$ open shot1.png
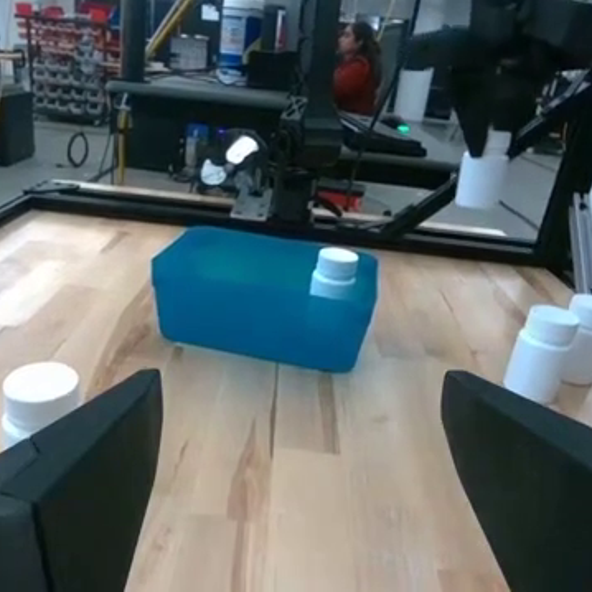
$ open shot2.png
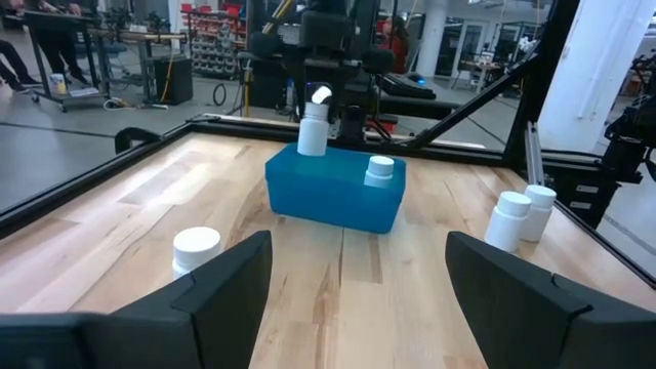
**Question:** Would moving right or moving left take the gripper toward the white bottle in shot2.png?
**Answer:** right

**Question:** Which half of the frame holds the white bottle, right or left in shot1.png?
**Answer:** right

